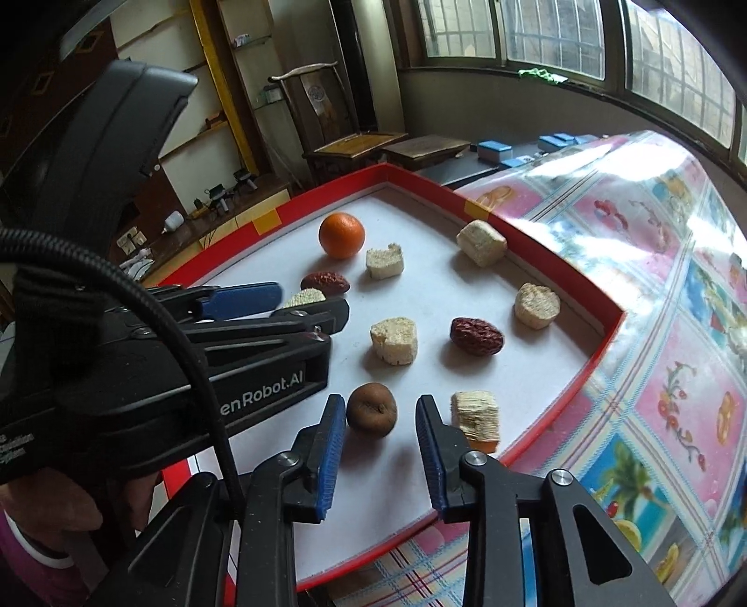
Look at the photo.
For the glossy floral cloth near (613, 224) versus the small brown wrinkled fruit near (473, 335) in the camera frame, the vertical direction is up.
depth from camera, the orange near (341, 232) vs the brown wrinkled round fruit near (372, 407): farther
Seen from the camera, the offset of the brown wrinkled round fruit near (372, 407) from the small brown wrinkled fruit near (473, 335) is 2 in to the left, 1 in down and 1 in back.
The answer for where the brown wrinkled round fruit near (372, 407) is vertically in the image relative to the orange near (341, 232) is down.
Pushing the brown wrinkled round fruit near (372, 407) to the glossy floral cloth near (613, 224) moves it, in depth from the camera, farther
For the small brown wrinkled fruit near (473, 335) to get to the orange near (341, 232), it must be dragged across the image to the left.
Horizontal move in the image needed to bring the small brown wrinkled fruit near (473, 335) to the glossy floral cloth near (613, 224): right.
